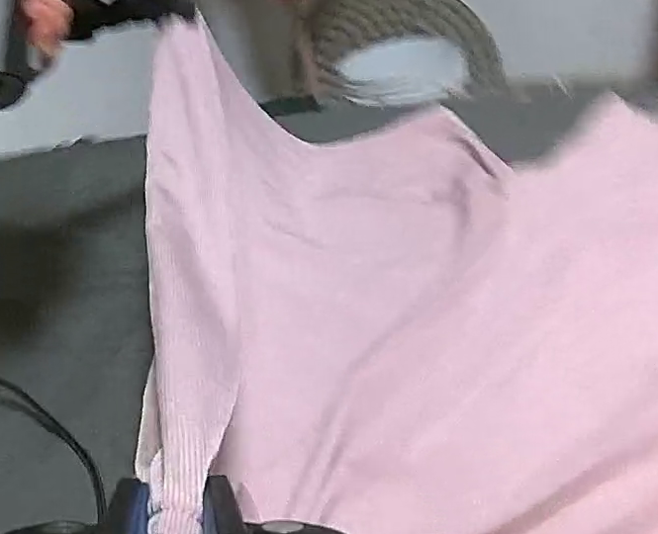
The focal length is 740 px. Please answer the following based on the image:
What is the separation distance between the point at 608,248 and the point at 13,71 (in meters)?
0.30

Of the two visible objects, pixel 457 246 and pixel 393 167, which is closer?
pixel 457 246

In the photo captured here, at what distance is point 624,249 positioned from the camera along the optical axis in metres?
0.36

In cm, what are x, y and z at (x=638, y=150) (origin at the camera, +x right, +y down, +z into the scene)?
(19.6, -7.3, 43.1)

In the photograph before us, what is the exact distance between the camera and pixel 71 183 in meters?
0.63

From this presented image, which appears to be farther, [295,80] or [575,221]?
[295,80]

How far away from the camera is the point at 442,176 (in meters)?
0.48

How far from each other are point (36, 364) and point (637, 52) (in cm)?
153.8

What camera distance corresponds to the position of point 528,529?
244 mm

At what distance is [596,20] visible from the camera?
153.4cm

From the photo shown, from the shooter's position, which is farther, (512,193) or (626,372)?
(512,193)

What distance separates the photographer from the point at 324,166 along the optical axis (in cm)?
51.0

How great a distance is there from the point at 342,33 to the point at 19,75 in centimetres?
147.1

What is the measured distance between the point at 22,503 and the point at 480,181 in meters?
0.32

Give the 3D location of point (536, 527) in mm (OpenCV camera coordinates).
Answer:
(77, 89, 244)

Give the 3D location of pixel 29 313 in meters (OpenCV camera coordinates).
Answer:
(-0.197, 0.030, 0.462)

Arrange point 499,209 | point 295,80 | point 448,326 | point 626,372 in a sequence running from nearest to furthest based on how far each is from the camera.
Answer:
point 626,372 → point 448,326 → point 499,209 → point 295,80

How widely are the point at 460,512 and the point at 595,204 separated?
8.37 inches

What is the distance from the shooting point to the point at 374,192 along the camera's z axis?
0.48 metres

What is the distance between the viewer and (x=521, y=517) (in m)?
0.25

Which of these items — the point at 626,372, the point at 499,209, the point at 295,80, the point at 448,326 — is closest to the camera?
the point at 626,372

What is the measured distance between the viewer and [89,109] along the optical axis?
1209mm

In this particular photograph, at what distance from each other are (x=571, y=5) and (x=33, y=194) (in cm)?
132.1
